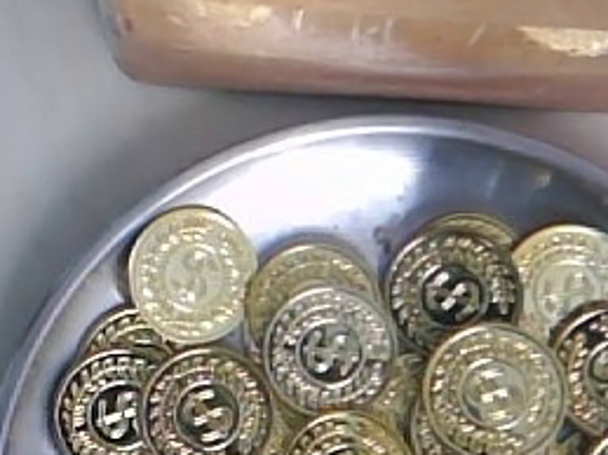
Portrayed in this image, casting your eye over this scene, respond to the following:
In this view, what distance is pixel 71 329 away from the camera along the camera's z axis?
289 mm

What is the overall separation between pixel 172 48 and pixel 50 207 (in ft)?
0.211

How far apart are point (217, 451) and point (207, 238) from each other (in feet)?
0.178

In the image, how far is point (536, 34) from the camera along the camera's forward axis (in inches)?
9.57

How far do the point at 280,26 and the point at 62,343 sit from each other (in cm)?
10.1

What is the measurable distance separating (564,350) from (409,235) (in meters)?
0.048

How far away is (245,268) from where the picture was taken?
0.299 metres

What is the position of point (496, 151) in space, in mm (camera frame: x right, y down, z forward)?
(49, -19, 301)

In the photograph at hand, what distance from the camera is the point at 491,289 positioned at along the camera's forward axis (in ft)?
0.968

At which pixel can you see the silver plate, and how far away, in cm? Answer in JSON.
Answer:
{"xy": [29, 435], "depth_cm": 28.6}

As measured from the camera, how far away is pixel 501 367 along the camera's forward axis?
29.1 centimetres

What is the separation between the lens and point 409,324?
0.298 metres

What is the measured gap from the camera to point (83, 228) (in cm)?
30.3

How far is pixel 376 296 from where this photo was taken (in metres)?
0.299

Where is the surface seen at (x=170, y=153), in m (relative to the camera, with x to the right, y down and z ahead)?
(-0.036, -0.020, 0.307)
